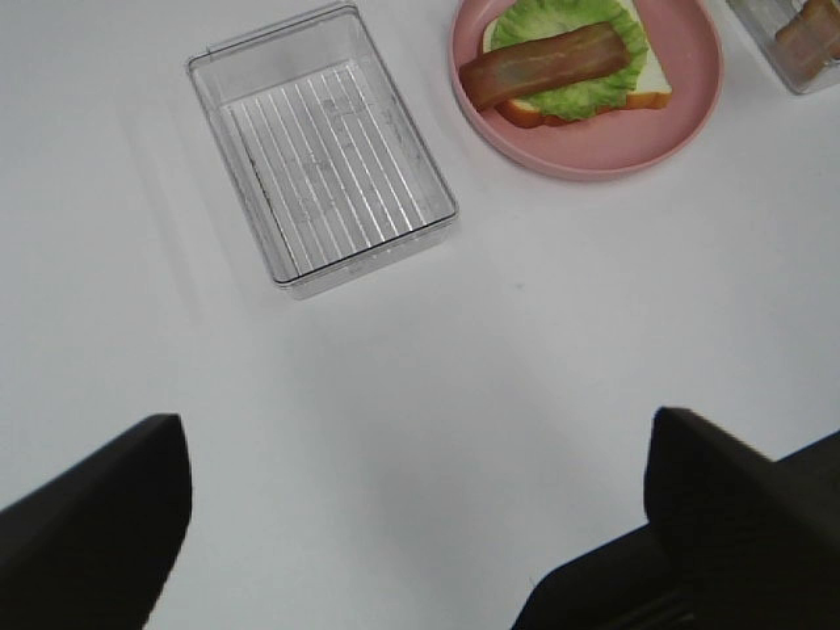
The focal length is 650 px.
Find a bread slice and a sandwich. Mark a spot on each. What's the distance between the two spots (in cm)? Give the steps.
Bread slice: pixel (651, 95), depth ≈ 49.4 cm
Sandwich: pixel (558, 62), depth ≈ 48.8 cm
Difference across the image ≈ 7.5 cm
Depth difference = 49.4 - 48.8 = 0.6 cm
Straight-line distance = √(difference across the image² + depth difference²) = √(7.5² + 0.6²) = 7.5 cm
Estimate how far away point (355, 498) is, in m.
0.418
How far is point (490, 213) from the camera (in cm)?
48.6
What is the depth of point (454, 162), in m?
0.501
